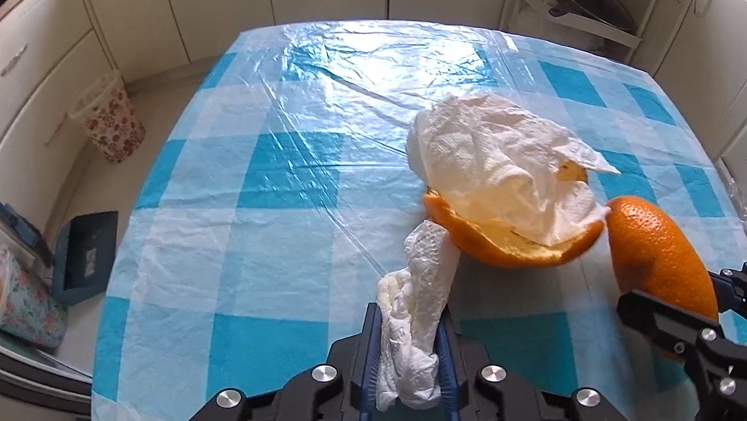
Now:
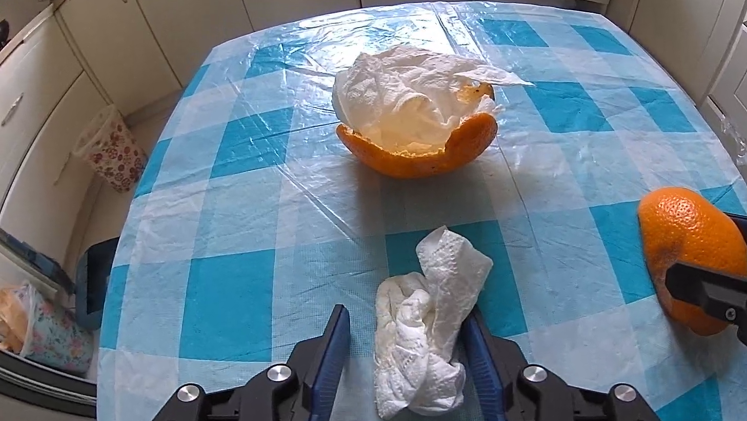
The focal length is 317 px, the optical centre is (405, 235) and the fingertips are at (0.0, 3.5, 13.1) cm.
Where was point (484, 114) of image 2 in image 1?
[598, 221]
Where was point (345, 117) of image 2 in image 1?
[425, 172]
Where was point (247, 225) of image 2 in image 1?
[289, 283]
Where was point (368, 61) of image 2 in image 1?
[460, 110]
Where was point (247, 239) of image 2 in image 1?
[291, 303]
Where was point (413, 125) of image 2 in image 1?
[508, 204]
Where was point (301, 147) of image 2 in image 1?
[356, 191]
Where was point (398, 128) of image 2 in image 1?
[490, 204]
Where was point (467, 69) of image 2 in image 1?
[562, 142]
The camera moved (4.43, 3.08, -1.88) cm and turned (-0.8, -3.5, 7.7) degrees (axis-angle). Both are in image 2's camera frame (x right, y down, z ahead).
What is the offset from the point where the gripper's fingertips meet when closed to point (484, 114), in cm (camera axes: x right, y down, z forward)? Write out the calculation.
Match in image 1: (598, 221)
Lens distortion: too large to triangulate
Depth ~ 11.3 cm
Right of the camera ~ 3.0 cm
Down from the camera ~ -4.6 cm
From the fingertips = (right, down, depth) - fingertips = (3.0, -4.6, 11.3) - (0.0, 3.5, 13.1) = (3.0, -8.1, -1.8) cm
Between the fingers? no
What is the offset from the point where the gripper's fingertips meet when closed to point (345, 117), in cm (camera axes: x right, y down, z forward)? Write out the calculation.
Match in image 1: (425, 172)
Lens distortion: small
Corrected for the turn = (425, 172) rotated by (0.8, 3.5, -7.7) degrees = (436, 164)
Disparity in x = 436 - 345 = 91 px
Pixels from centre = 436 - 405 = 31 px
Depth = (focal length * move right - pixels from centre * move ahead) / disparity = (317 * 4.43 - 31 * (-1.88)) / 91 = (1404.31 - (-58.28)) / 91 = 1462.59 / 91 = 16.1 cm
Right of the camera ~ -3.2 cm
Down from the camera ~ -6.3 cm
From the fingertips = (right, down, depth) - fingertips = (-3.2, -6.3, 16.1) - (0.0, 3.5, 13.1) = (-3.2, -9.8, 3.0) cm
Between the fingers? no
